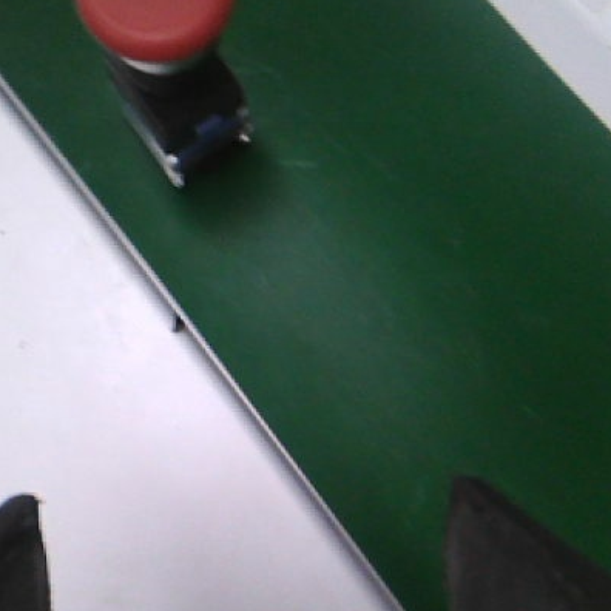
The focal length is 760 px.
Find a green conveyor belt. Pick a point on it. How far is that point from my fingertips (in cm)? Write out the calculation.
Where the fingertips would meet: at (258, 547), depth ≈ 11.7 cm
Green conveyor belt: at (440, 278), depth ≈ 24.2 cm
Forward = object depth − fingertip depth = 24.2 − 11.7 = 12.5 cm
Right of the fingertips ≈ 6.1 cm
Down from the fingertips ≈ -5.1 cm
Distance = √(forward² + right² + down²) = √(12.5² + 6.1² + (-5.1)²) = 14.8 cm
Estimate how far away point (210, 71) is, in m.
0.198
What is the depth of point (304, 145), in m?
0.251
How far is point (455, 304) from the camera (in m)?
0.240
